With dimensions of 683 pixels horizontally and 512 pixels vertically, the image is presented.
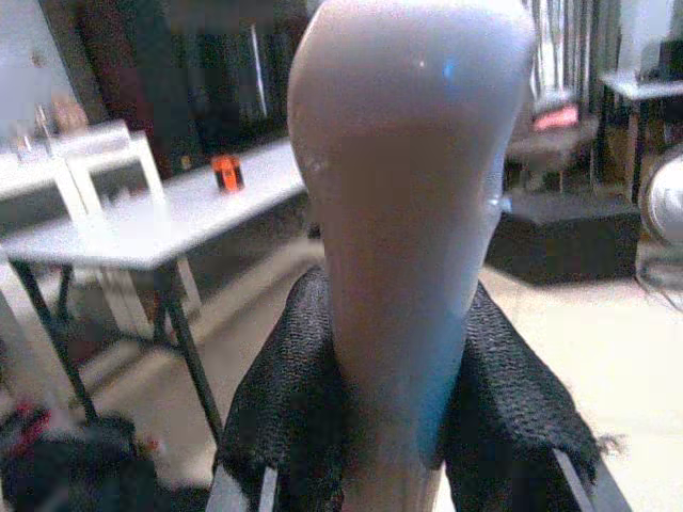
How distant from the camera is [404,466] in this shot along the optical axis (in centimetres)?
7.0

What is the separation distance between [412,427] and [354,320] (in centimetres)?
2.0

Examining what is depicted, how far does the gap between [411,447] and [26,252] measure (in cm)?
114.7

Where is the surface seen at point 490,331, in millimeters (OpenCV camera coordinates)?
(24, 12, 72)

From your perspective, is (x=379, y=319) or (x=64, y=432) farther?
(x=64, y=432)

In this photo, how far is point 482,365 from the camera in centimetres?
6.9

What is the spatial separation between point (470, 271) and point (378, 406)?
24mm

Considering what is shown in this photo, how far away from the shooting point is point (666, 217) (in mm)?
1461

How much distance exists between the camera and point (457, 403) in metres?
0.071

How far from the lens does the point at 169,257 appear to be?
30.21 inches

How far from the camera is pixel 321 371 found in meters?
0.064

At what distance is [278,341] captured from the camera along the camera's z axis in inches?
2.75

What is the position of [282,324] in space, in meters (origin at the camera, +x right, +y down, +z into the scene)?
(-0.010, 0.011, 0.074)

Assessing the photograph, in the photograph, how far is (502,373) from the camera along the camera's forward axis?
6.8cm

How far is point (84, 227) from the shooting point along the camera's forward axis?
107.0 cm

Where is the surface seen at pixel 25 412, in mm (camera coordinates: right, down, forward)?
(-665, 323, 911)

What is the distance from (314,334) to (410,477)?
28 mm

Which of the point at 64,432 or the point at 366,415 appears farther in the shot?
the point at 64,432
